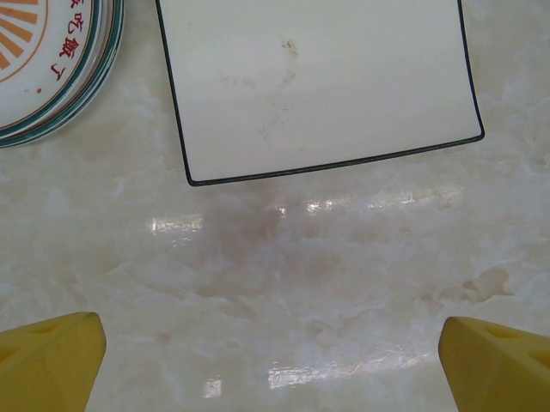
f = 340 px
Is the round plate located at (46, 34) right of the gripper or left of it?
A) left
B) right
A) left
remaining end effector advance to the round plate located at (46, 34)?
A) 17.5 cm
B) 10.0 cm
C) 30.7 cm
A) 17.5 cm
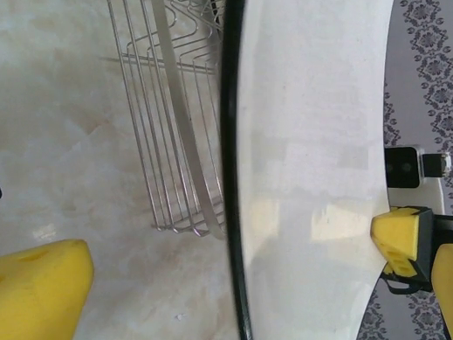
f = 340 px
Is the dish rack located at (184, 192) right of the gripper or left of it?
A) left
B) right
A) left
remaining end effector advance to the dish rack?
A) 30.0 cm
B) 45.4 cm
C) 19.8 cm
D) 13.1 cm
A) 30.0 cm
